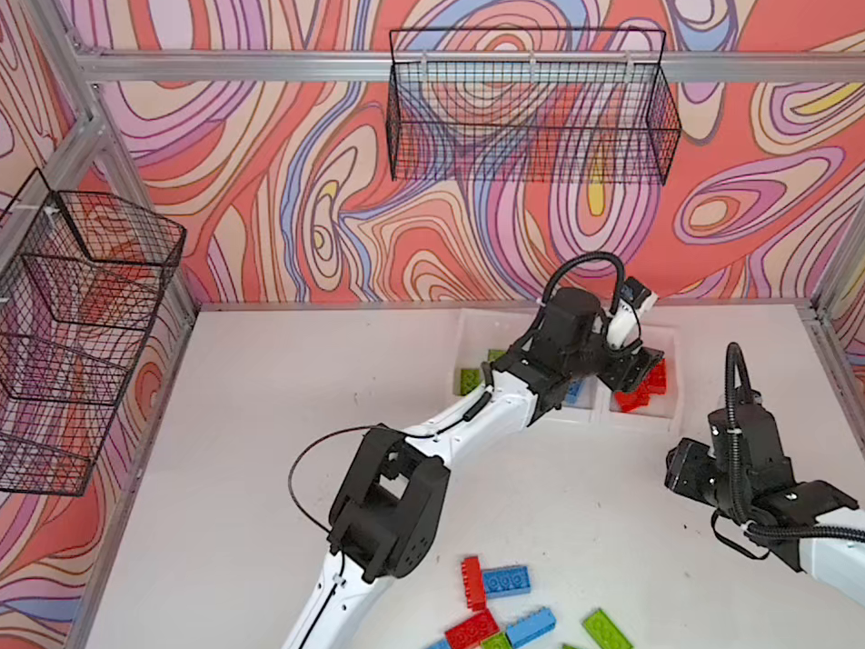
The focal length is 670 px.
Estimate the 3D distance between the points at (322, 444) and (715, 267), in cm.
88.0
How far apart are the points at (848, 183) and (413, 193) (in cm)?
72.0
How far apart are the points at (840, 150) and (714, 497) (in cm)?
65.7
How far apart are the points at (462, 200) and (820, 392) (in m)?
0.693
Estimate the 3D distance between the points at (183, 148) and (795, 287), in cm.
111.0
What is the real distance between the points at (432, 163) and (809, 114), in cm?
58.4
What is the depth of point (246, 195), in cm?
110.1
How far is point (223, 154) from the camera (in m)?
1.045
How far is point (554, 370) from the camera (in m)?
0.822
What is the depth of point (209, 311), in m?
1.266
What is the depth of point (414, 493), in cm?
61.7
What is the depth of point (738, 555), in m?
0.722
